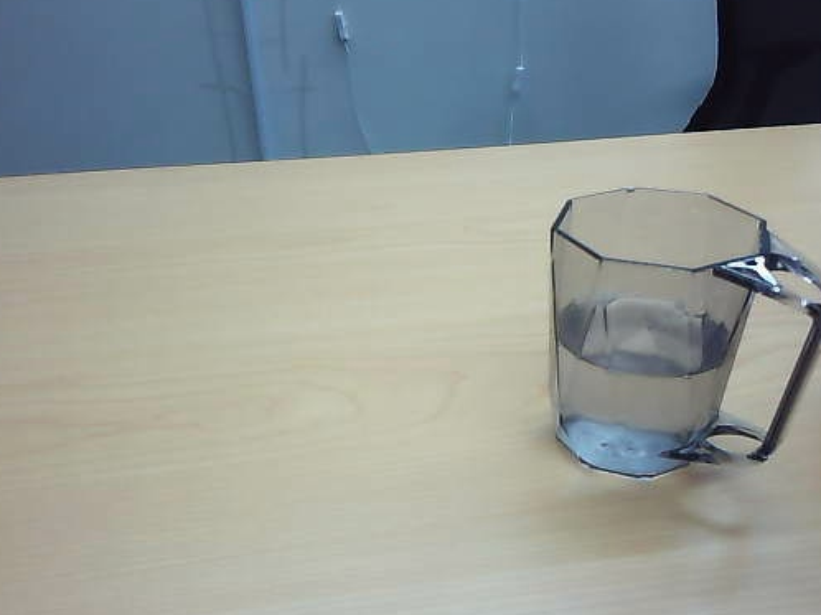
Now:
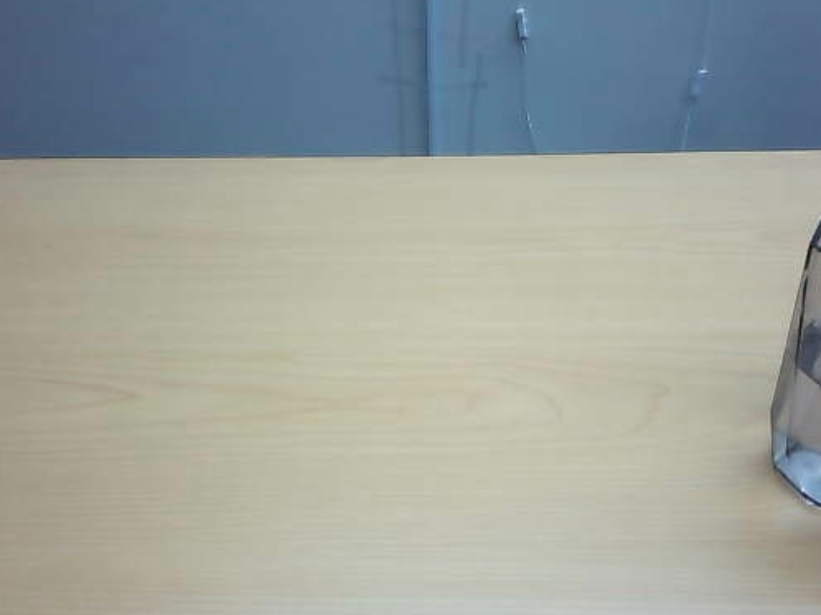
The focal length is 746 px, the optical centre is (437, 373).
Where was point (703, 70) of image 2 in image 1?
[520, 66]
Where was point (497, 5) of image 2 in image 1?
[314, 8]
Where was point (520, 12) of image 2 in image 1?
[338, 14]
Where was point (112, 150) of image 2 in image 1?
out of view
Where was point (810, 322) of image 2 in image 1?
[569, 300]
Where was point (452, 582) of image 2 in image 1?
[248, 593]
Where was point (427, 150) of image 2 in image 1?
[260, 155]
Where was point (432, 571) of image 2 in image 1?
[228, 585]
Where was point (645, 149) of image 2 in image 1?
[476, 144]
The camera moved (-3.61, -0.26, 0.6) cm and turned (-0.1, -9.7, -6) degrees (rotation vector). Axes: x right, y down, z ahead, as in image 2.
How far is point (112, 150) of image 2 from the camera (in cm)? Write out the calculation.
In image 1: out of view, so can't triangulate
Estimated depth ≈ 187.1 cm
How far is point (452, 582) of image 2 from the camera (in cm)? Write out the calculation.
In image 1: (248, 593)
Lens distortion: small
With the camera's turn undone = (248, 593) rotated by (0.1, 9.7, 6) degrees = (357, 571)
Disparity in x = 357 − 452 = -95 px
Pixels from centre = 357 − 437 = -80 px
Depth = (focal length × move right − pixels from centre × move ahead) ÷ disparity = (746 × (-3.61) − (-80) × 0.6) ÷ (-95) = (-2693.06 − (-48)) ÷ (-95) = -2645.06 ÷ (-95) = 27.8 cm
